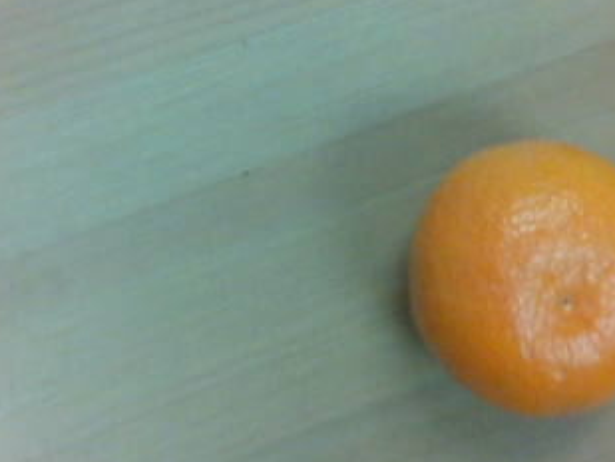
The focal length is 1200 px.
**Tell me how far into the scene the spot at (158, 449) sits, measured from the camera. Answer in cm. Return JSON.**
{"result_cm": 26.5}

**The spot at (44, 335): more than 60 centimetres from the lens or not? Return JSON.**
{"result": false}

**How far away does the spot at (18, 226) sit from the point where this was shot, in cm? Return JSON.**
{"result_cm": 27.0}

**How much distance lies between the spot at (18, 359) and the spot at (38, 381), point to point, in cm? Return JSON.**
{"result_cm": 0.7}

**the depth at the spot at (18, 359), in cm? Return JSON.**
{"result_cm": 26.7}

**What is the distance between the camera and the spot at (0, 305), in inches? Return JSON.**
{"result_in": 10.6}

